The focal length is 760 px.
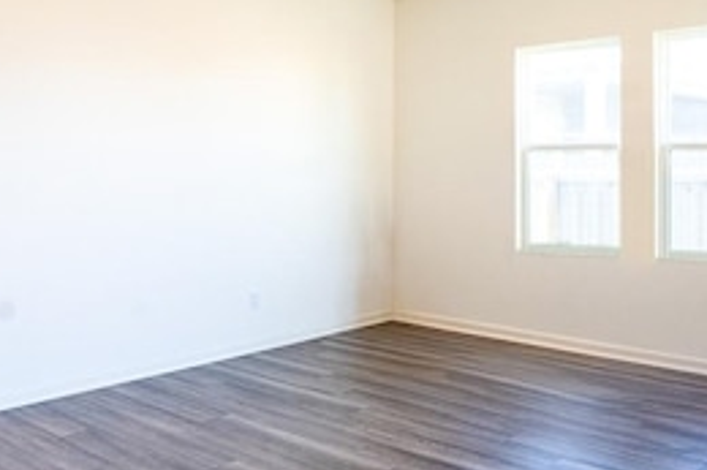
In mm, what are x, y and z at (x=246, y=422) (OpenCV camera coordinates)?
(-507, 937, 4139)

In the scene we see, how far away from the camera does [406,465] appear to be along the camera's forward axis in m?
3.46

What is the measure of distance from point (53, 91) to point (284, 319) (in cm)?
225

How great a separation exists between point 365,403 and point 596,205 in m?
2.19

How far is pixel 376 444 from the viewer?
3.74 meters

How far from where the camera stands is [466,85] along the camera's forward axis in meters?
5.88

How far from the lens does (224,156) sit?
537cm

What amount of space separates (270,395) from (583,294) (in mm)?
2234

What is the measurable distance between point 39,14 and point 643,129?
3.72m

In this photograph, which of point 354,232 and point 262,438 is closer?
point 262,438

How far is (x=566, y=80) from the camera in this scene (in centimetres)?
539

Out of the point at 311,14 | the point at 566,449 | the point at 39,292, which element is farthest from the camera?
the point at 311,14

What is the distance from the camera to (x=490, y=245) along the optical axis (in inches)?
229

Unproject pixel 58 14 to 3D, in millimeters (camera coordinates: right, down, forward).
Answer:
(-1630, -1272, 4552)

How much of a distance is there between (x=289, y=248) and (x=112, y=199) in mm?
1395

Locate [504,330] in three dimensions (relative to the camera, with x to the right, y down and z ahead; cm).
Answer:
(118, 71, 577)

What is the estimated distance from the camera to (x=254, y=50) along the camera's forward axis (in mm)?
5484

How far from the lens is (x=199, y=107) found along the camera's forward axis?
5.20 m

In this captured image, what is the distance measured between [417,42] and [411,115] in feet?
2.01

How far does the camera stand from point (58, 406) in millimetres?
4568

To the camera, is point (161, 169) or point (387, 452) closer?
point (387, 452)

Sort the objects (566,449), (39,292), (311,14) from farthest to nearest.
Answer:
(311,14) → (39,292) → (566,449)

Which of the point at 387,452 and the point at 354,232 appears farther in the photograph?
the point at 354,232
